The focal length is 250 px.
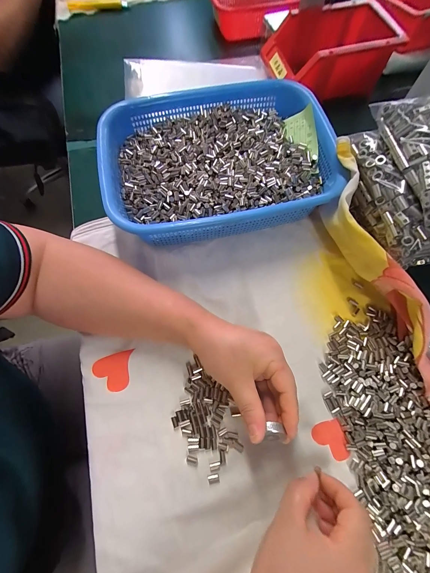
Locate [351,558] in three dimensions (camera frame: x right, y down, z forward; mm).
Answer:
(95, 191, 175)

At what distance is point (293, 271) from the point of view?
0.325 m

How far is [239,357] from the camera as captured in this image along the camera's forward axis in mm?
227

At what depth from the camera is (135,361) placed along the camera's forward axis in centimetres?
28.7

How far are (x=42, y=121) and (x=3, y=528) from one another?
35.84 inches

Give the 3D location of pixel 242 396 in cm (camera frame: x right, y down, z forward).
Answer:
(2.5, 9.7, 22.0)

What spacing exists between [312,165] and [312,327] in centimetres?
20.8

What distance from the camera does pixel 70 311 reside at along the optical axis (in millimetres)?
254

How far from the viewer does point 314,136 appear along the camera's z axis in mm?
335

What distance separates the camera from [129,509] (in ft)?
0.791

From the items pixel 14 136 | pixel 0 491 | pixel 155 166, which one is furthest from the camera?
pixel 14 136

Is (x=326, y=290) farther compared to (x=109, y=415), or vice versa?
(x=326, y=290)

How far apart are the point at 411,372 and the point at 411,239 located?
0.146 meters

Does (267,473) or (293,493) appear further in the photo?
(267,473)

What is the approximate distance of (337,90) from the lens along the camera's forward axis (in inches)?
16.09

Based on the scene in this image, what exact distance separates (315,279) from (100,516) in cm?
34.2

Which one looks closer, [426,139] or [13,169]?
[426,139]

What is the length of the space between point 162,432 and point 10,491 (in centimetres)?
12.7

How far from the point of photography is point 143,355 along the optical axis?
289 mm

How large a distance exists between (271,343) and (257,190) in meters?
0.186

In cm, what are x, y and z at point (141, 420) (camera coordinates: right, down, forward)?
(-7.8, 14.3, 26.7)

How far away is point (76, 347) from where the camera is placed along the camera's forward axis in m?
0.442

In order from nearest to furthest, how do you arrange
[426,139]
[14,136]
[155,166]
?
[426,139] → [155,166] → [14,136]
